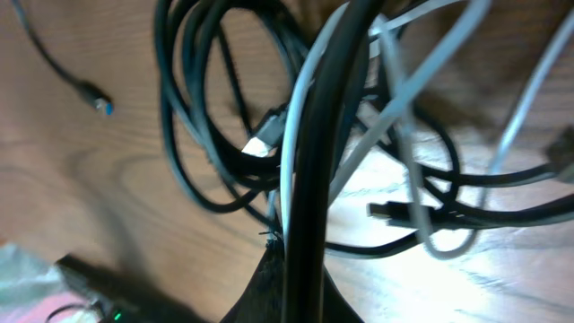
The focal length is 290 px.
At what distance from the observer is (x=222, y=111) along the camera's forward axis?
7.65 inches

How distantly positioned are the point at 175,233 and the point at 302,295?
259mm

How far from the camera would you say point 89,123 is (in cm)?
28.5

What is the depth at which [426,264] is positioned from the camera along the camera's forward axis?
164 mm

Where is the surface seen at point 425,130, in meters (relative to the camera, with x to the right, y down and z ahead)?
(0.067, -0.014, 0.137)

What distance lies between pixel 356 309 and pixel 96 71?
0.928ft

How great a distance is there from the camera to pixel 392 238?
16.8 cm

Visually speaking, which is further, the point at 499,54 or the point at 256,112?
the point at 256,112

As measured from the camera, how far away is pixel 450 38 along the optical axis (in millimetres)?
116

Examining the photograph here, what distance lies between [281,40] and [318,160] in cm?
10.8

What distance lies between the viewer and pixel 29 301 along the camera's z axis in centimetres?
75.6

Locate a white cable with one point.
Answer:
(421, 73)

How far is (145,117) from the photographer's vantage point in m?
0.237

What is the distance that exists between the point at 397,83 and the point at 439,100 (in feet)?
0.066

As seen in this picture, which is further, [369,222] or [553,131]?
[369,222]

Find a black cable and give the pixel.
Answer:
(327, 135)

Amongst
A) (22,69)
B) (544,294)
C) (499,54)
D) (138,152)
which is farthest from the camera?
(22,69)

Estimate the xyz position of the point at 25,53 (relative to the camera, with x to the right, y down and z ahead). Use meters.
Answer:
(-0.263, -0.108, 0.293)

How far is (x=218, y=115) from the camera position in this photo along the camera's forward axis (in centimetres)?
19.8
